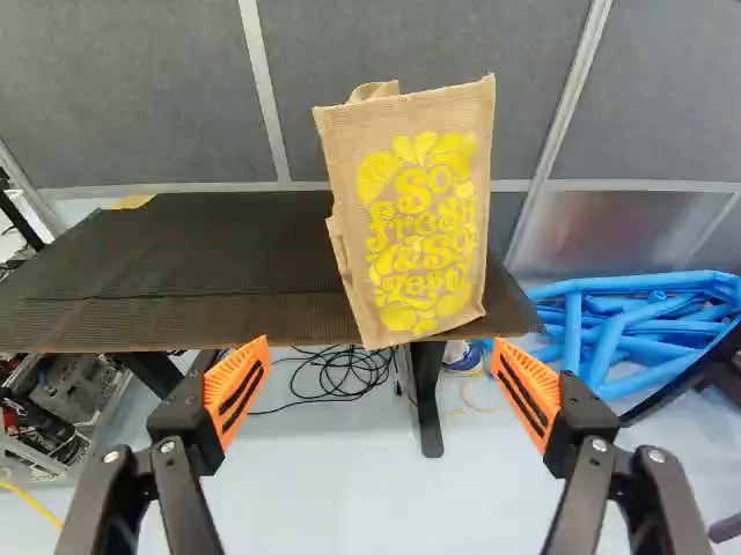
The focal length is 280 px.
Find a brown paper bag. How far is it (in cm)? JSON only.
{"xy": [423, 215], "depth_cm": 34.9}
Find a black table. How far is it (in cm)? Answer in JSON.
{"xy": [151, 278], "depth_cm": 56.6}
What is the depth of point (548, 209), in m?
1.047
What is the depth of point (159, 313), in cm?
48.5
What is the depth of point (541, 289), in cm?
120.8
